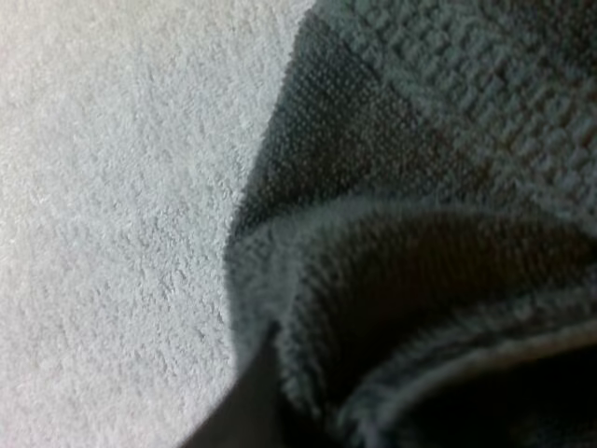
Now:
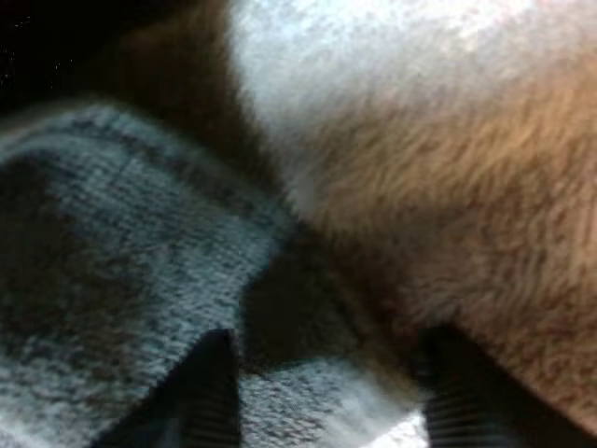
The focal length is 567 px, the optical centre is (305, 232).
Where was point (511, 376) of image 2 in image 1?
on the gripper
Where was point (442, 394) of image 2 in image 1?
on the gripper
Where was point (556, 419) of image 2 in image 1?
on the gripper
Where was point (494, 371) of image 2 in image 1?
on the gripper
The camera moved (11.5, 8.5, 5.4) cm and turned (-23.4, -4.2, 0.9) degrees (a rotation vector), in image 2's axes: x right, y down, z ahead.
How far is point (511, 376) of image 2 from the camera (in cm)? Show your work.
In image 1: it moves with the camera, so can't triangulate
Depth by eye ≈ 9.4 cm
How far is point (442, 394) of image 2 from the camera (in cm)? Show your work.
In image 1: it moves with the camera, so can't triangulate
Depth by eye ≈ 10.5 cm
